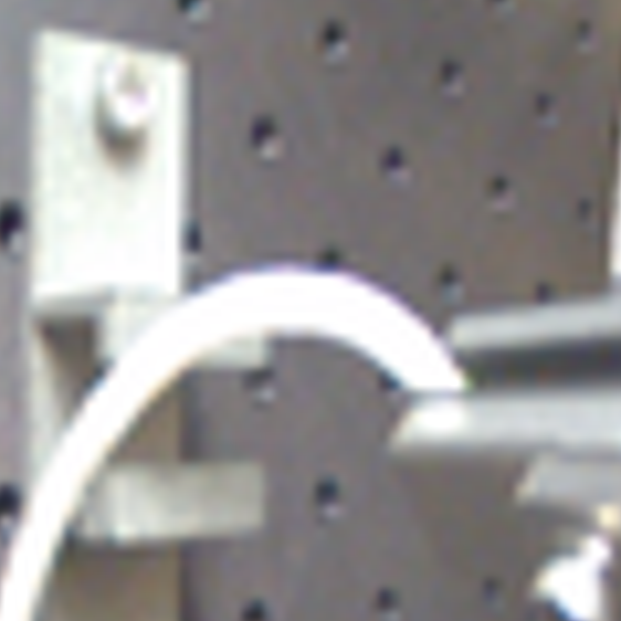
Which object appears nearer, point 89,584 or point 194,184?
point 89,584

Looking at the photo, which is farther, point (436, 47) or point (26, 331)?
point (436, 47)

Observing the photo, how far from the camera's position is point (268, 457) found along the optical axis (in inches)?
8.16

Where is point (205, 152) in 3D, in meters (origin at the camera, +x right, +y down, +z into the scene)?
(-0.019, -0.021, 0.199)

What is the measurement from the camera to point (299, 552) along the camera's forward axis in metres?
0.212

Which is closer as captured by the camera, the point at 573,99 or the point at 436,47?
the point at 436,47

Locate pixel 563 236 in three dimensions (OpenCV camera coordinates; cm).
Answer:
(6.3, -1.4, 27.1)

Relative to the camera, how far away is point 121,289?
0.155m

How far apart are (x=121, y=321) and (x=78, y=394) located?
0.026m

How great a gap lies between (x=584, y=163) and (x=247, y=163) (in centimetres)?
11.0

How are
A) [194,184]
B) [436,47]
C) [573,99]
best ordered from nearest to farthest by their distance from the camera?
[194,184], [436,47], [573,99]

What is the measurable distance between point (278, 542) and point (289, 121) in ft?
0.199

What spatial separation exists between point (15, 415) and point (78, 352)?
1.3 centimetres

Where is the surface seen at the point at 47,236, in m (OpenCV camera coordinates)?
(-0.042, -0.009, 0.174)

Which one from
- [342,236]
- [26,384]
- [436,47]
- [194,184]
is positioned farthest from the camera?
[436,47]

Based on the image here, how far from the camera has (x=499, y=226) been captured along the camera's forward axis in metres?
0.254

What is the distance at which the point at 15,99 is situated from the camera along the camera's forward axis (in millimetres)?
174

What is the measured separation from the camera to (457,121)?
0.246 m

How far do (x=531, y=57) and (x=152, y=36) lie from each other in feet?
0.359

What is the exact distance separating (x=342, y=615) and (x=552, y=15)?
0.127 m

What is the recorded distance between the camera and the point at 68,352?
17.5 cm

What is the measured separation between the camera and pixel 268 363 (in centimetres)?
20.9

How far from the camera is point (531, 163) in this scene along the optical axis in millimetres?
263
